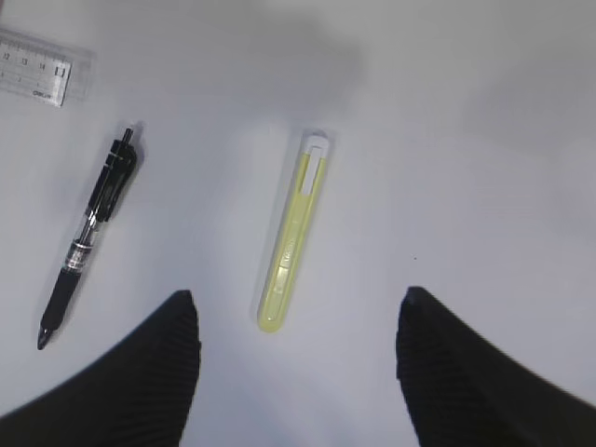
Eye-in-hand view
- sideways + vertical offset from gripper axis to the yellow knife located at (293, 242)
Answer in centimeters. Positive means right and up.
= [0.2, -6.5]
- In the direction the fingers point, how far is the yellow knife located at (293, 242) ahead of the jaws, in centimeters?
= 14.9
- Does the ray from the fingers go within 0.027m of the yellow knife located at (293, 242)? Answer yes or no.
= No.
